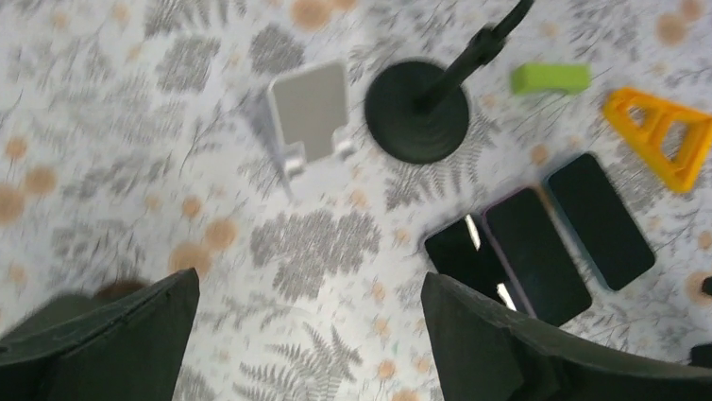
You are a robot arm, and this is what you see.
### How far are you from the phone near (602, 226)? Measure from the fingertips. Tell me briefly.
Looks like 16.8 inches.

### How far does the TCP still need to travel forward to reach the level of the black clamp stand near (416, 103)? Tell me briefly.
Roughly 10.9 inches ahead of the tips.

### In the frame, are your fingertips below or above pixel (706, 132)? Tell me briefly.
In the frame, the fingertips are below pixel (706, 132).

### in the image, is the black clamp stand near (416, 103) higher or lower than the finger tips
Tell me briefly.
The black clamp stand near (416, 103) is higher in the image.

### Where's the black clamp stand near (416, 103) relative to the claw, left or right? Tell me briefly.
The black clamp stand near (416, 103)? right.

